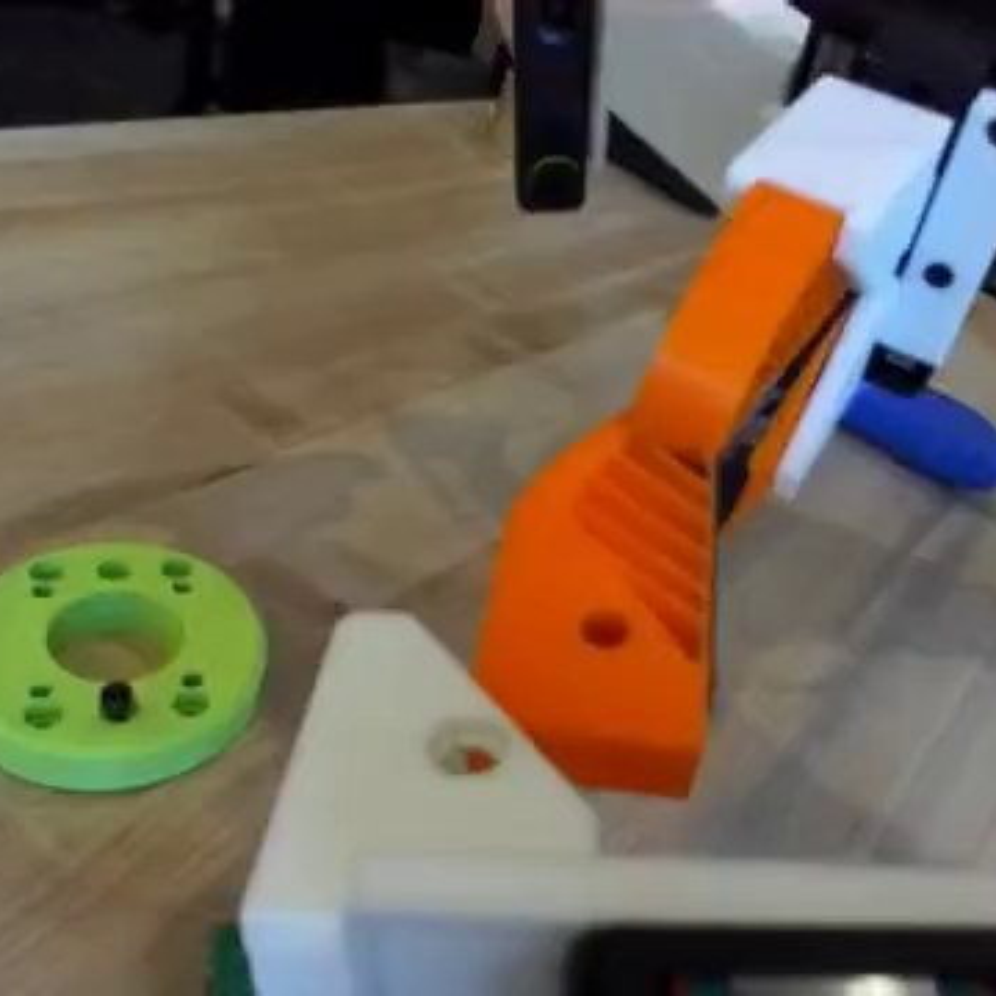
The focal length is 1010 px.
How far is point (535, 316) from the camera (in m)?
0.619
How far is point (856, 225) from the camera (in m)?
0.201
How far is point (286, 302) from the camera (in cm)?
53.9
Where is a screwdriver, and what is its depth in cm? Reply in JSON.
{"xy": [922, 427], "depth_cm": 59.4}
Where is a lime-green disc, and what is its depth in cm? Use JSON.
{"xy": [87, 734], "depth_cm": 29.0}
